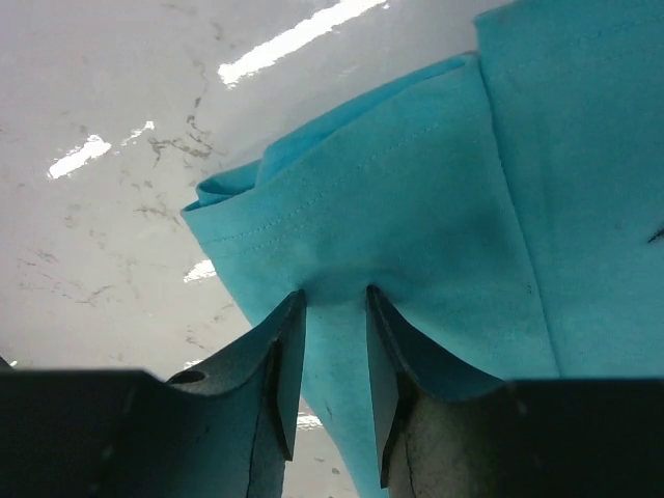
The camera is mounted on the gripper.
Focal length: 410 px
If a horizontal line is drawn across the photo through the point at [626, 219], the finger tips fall below it.
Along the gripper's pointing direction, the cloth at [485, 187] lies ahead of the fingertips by 0.9 centimetres.
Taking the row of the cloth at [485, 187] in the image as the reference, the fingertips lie below it.
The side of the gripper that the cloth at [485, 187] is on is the right.
